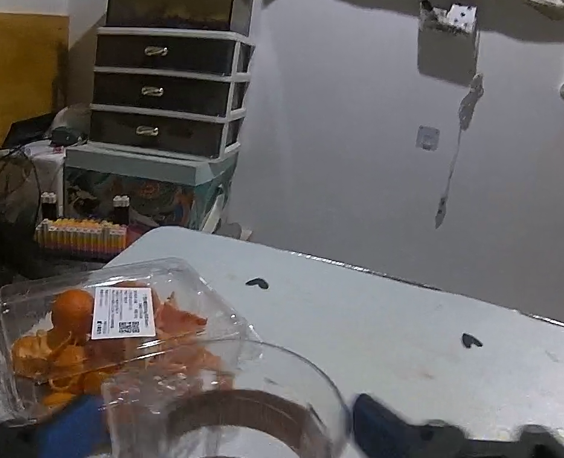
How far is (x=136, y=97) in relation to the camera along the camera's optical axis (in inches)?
36.46

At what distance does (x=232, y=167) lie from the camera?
1.128 metres

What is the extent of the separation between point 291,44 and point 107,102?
45.8 centimetres

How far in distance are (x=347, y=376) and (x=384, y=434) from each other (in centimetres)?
26.4

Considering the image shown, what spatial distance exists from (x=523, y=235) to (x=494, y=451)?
1.165 m

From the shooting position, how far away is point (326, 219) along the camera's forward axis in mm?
1175

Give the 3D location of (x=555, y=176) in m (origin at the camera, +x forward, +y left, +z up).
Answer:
(1.014, -0.711, 0.160)

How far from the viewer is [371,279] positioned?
0.549 m

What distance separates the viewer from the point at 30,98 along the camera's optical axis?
1.018 meters

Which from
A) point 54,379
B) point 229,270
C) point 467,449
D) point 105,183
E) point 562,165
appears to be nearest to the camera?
point 467,449

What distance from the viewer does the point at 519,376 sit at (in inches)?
16.10

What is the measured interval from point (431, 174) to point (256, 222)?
477mm

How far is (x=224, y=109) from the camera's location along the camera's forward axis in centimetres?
92.0

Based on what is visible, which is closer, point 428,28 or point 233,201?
point 428,28

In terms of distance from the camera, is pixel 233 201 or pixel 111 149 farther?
pixel 233 201

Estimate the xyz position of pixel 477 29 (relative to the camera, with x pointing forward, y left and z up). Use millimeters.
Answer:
(946, -481, 493)

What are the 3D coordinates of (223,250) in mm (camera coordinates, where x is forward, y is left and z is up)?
(553, 72, -26)

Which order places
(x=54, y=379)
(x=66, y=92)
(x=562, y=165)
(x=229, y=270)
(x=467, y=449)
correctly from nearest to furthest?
(x=467, y=449) < (x=54, y=379) < (x=229, y=270) < (x=562, y=165) < (x=66, y=92)

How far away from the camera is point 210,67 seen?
891mm

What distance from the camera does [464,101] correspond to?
1.013 meters

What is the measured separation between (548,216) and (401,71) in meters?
0.530

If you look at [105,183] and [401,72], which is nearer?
[105,183]

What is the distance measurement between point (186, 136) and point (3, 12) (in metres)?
0.568
